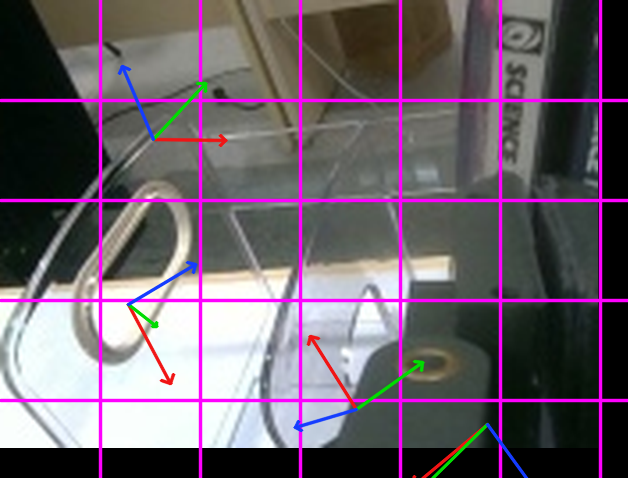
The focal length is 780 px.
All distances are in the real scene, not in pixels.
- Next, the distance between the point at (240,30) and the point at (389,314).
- 1385 millimeters.
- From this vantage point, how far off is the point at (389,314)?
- 395 millimeters.
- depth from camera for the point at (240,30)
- 1690 millimeters.
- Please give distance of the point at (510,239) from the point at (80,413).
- 389 millimeters.
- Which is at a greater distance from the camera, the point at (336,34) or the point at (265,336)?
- The point at (336,34).
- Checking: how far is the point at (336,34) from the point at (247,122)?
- 318 millimeters.
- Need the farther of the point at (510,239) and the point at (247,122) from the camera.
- The point at (247,122).
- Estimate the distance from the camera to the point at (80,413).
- 438 millimeters.
